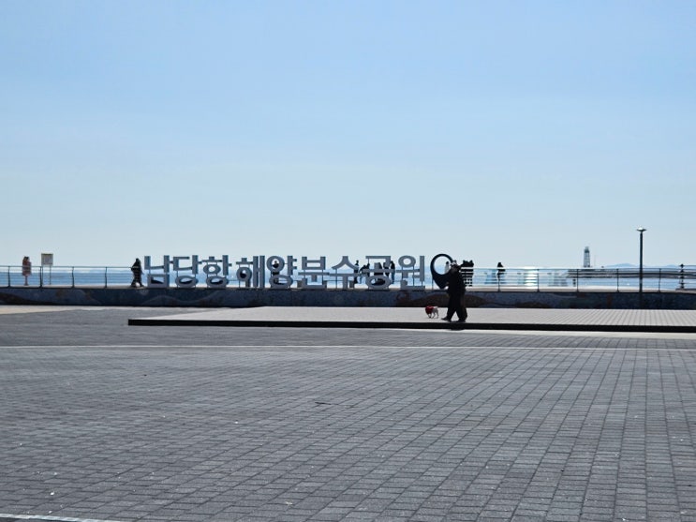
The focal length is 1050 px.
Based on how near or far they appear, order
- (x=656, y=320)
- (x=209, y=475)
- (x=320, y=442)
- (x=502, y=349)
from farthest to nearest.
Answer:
(x=656, y=320)
(x=502, y=349)
(x=320, y=442)
(x=209, y=475)

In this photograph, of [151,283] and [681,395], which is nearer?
[681,395]

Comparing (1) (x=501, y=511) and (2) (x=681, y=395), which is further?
(2) (x=681, y=395)

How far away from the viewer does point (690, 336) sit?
24516 millimetres

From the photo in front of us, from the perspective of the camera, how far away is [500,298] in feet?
140

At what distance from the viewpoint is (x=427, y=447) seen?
29.3 ft

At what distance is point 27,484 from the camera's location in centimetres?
744

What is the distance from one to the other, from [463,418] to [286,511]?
437 centimetres

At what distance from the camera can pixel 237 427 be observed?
10.1m

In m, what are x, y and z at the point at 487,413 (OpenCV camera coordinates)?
(1.47, 1.60, 11.02)

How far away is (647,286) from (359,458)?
141 feet

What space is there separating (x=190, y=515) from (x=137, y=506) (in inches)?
17.8

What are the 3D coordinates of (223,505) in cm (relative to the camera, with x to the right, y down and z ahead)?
(-80, 158, 677)

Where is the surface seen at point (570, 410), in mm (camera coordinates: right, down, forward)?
(2380, 1606, 11242)

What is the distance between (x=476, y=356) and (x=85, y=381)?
7.36 m

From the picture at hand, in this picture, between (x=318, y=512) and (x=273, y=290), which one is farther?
(x=273, y=290)

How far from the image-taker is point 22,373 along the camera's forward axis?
1533 cm

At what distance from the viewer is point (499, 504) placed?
22.2 feet

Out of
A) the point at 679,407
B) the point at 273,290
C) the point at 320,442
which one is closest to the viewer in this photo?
the point at 320,442

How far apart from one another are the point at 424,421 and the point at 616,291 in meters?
33.2

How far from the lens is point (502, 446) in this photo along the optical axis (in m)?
8.97

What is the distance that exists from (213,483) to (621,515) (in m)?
2.84

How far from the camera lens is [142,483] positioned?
7.46m
